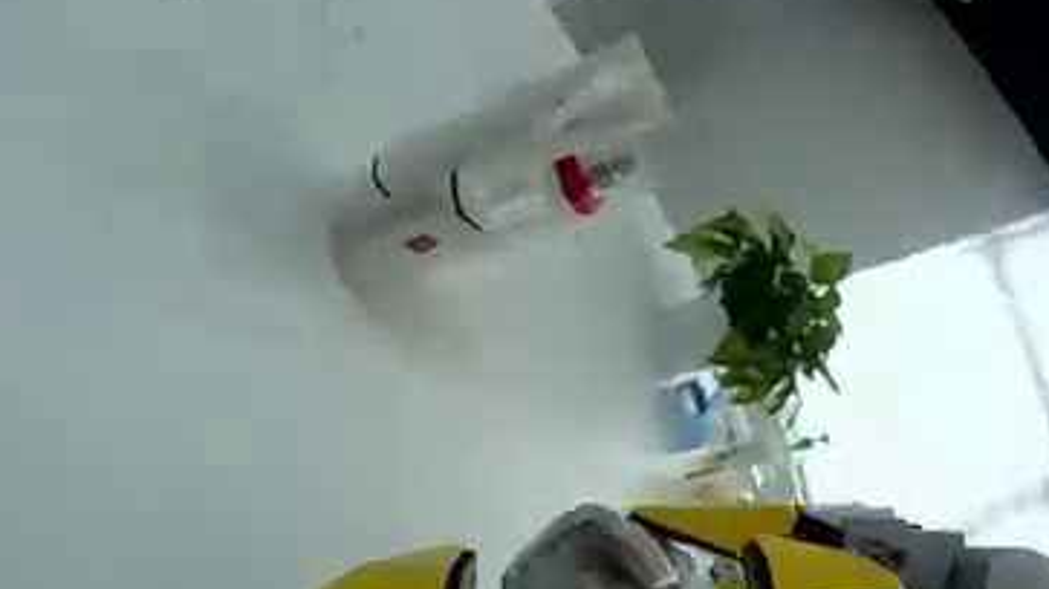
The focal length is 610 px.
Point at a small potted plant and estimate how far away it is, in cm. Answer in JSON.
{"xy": [770, 284], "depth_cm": 103.9}
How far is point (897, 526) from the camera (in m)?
0.18
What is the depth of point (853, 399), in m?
2.29
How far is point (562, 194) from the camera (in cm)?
32.6
